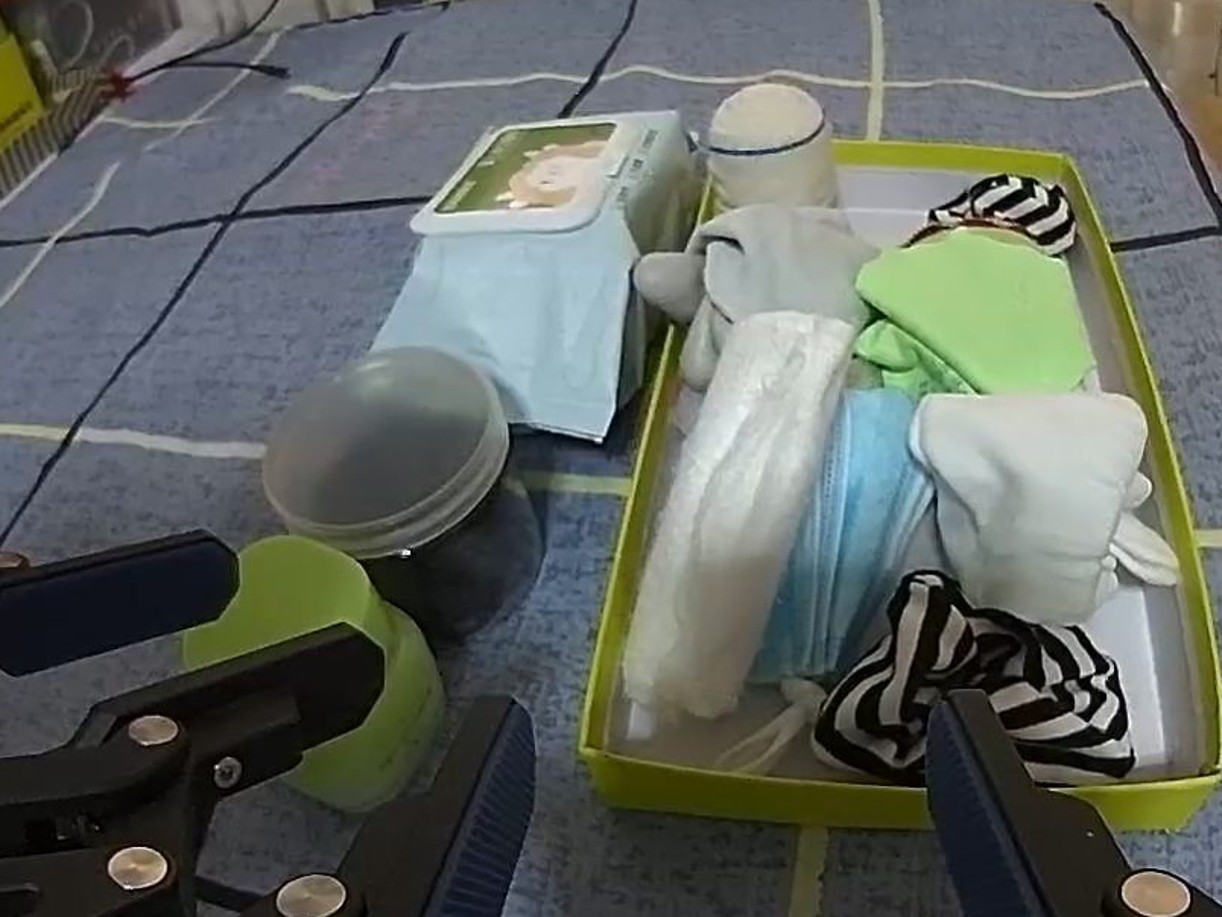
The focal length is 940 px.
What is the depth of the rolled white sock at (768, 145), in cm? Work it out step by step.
Actual size ≈ 4.4 cm
Opposite edges: (707, 147), (831, 144)
Size in the image = √((831 - 707)² + (147 - 144)²) = 124 px
Depth = focal length × actual size / size in the image = 940 × 4.4 / 124 = 33.4 cm
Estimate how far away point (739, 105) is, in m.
0.315
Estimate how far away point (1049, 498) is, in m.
0.211
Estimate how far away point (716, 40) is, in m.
0.544
